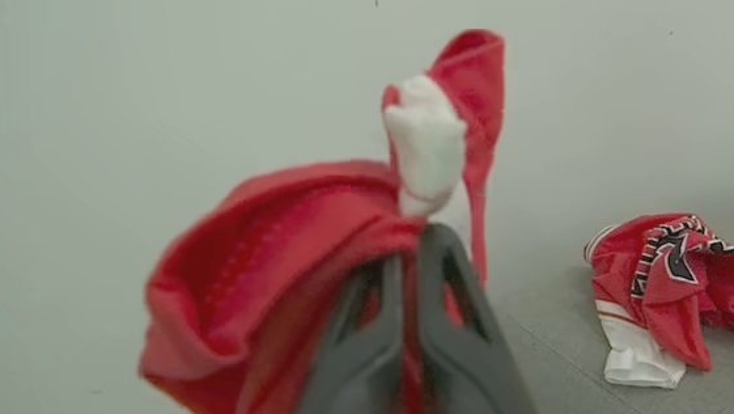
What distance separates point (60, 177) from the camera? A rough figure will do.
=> 61 centimetres
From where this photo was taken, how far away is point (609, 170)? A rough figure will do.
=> 104 centimetres
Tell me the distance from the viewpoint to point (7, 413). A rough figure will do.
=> 66 centimetres
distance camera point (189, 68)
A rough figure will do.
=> 63 centimetres
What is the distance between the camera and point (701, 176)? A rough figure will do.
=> 120 centimetres
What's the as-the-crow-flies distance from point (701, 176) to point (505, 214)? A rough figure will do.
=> 51 centimetres
